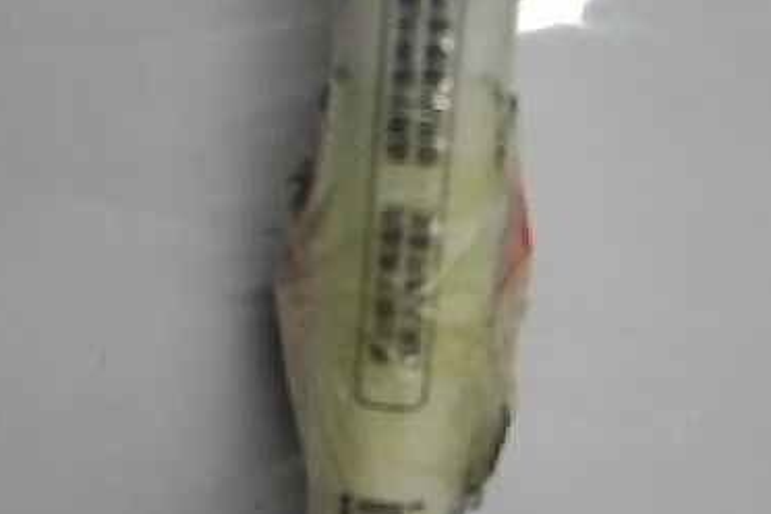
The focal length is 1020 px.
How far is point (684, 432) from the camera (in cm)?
12.0
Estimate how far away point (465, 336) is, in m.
0.09
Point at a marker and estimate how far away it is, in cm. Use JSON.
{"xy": [405, 258], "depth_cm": 8.2}
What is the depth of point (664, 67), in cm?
10.6
